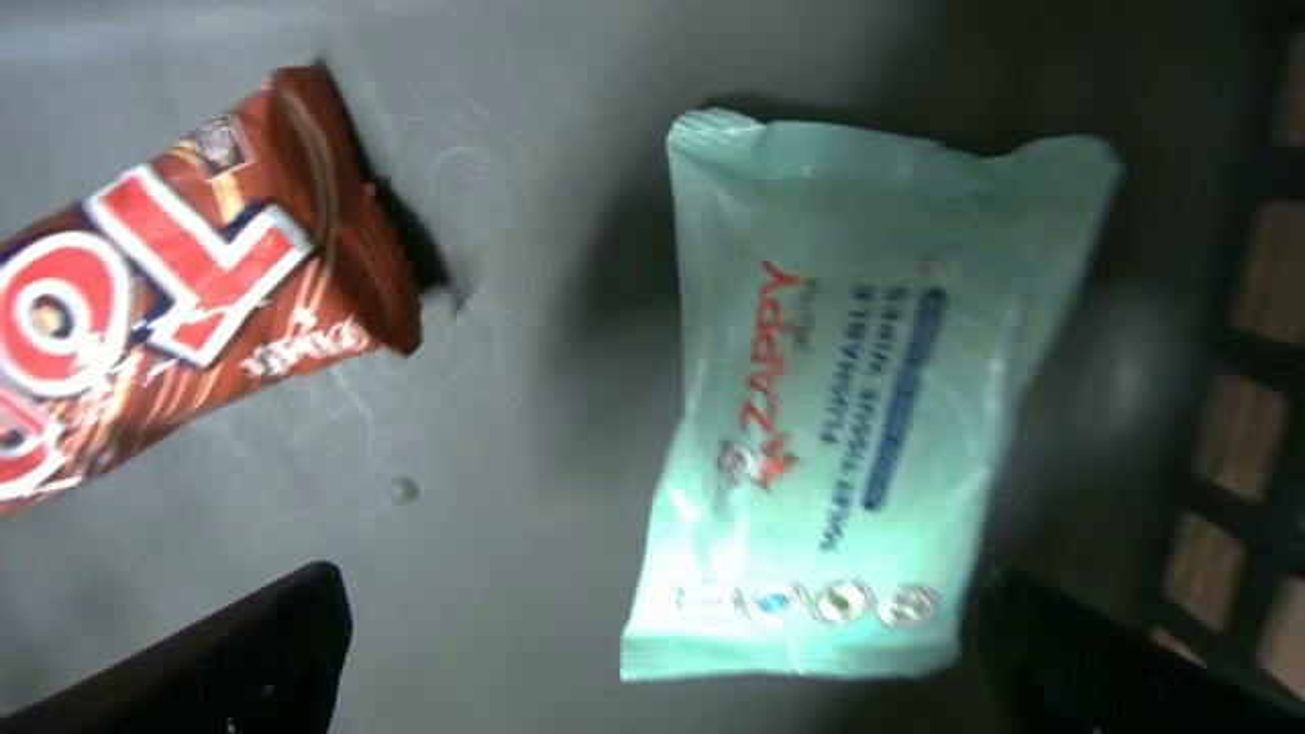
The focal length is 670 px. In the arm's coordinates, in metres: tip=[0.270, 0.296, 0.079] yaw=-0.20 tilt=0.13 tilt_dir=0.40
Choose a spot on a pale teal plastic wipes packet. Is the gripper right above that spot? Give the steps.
Pale teal plastic wipes packet: at (885, 251)
Spot straight below the gripper: (625, 423)
Error right in the picture ~ 0.045 m
Error up in the picture ~ 0.043 m
Picture right, in the arm's axes = (cos(yaw), sin(yaw)) = (cos(-0.20), sin(-0.20)) = (0.980, -0.199)
Picture up, in the arm's axes = (-sin(yaw), cos(yaw)) = (0.199, 0.980)
Move = error right * picture right + error up * picture up = 0.045 * (0.980, -0.199) + 0.043 * (0.199, 0.980) = (0.053, 0.033) m
New position = tip + move = (0.270, 0.296) + (0.053, 0.033) = (0.323, 0.329) m
Distance to move = sqrt(0.053**2 + 0.033**2) = 0.062 m
Lined up (within 0.02 m)? 0.062 >= 0.02, so no
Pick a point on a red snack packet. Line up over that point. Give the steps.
Red snack packet: at (215, 278)
Spot straight below the gripper: (625, 423)
Error right in the picture ~ -0.069 m
Error up in the picture ~ 0.039 m
Picture right, in the arm's axes = (cos(yaw), sin(yaw)) = (cos(-0.20), sin(-0.20)) = (0.980, -0.199)
Picture up, in the arm's axes = (-sin(yaw), cos(yaw)) = (0.199, 0.980)
Move = error right * picture right + error up * picture up = -0.069 * (0.980, -0.199) + 0.039 * (0.199, 0.980) = (-0.060, 0.052) m
New position = tip + move = (0.270, 0.296) + (-0.060, 0.052) = (0.210, 0.348) m
Distance to move = sqrt((-0.060)**2 + 0.052**2) = 0.079 m
Lined up before the move (within 0.02 m)? 0.079 >= 0.02, so no
